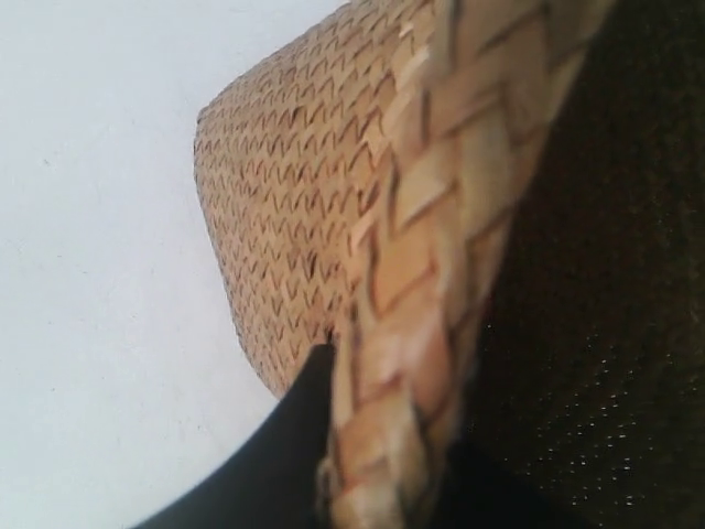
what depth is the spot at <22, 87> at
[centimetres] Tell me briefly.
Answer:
Measured from the camera, the spot at <22, 87> is 33.9 centimetres away.
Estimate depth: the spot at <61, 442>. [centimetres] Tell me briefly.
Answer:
The spot at <61, 442> lies at roughly 30.1 centimetres from the camera.
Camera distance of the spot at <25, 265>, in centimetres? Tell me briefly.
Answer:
The range from the camera to the spot at <25, 265> is 31.6 centimetres.
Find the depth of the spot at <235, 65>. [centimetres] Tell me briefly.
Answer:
In camera coordinates, the spot at <235, 65> has a depth of 39.3 centimetres.
